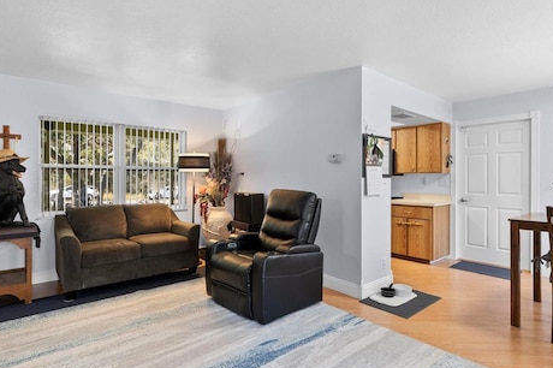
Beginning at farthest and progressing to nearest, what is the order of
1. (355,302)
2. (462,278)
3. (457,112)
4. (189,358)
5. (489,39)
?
1. (457,112)
2. (462,278)
3. (355,302)
4. (489,39)
5. (189,358)

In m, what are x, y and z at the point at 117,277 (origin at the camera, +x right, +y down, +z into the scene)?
(-1.75, 1.03, 3.66)

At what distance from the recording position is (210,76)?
3.92 meters

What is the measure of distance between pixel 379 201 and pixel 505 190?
7.30 feet

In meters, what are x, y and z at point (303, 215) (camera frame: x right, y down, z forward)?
(0.27, 0.32, 3.28)

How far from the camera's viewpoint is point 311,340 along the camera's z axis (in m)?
2.54

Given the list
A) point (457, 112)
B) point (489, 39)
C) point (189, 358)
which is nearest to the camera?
point (189, 358)

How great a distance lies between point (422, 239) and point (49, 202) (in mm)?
5074

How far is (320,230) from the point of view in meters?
3.95

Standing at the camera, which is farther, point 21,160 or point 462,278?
point 462,278

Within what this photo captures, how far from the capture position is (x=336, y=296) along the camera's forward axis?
3.57 meters

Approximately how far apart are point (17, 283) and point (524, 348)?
452cm

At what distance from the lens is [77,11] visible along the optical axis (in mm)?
2447

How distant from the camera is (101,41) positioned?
296 cm

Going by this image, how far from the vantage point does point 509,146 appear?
182 inches

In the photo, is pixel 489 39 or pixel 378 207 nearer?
pixel 489 39

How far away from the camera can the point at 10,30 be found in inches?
109

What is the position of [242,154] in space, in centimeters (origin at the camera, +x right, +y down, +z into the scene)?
(-53, -45, 526)

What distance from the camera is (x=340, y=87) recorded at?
3.73 meters

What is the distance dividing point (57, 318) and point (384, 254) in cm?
334

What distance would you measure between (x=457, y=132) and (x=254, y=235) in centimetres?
358

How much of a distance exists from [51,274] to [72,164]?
1.39 meters

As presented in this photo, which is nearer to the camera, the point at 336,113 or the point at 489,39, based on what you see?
the point at 489,39
